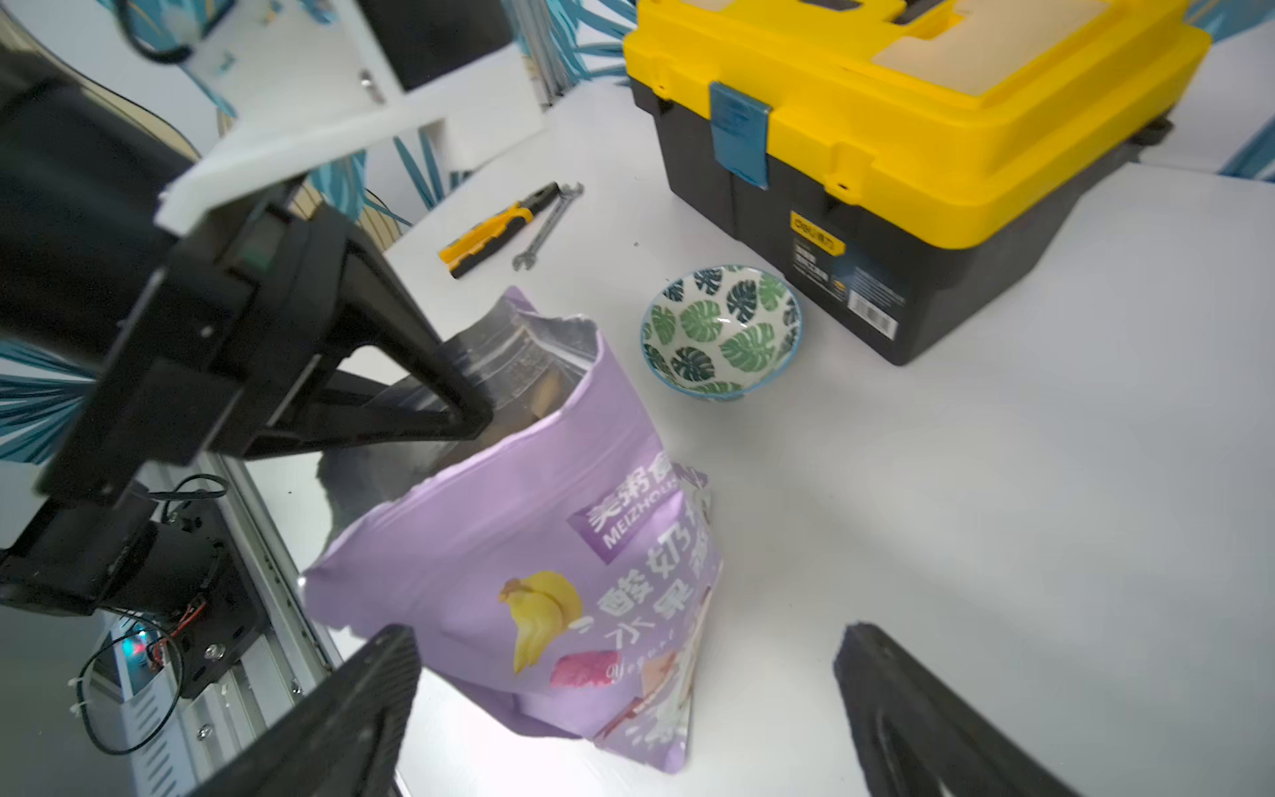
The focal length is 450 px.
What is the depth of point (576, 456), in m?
0.120
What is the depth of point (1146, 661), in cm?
23.1
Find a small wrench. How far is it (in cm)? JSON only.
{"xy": [524, 261], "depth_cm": 53.7}
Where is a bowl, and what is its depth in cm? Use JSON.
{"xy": [719, 333], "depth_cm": 39.8}
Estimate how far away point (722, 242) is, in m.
0.472
